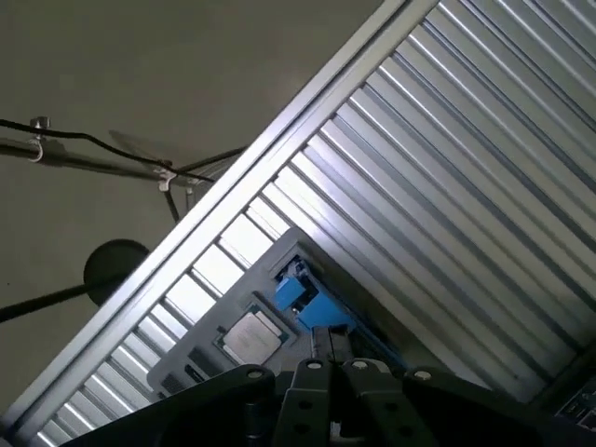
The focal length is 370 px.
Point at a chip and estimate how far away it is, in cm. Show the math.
Position in the image: (252, 337)
Endpoints: (236, 357), (271, 321)
Size in the image = sqrt((271 - 236)^2 + (357 - 321)^2) = 50 px
Actual size: about 4.5 cm
Distance from the camera = focal length * actual size / size in the image = 370 * 4.5 / 50 = 33.3 cm
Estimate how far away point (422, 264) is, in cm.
34.8
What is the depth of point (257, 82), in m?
1.159
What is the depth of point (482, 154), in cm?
34.7
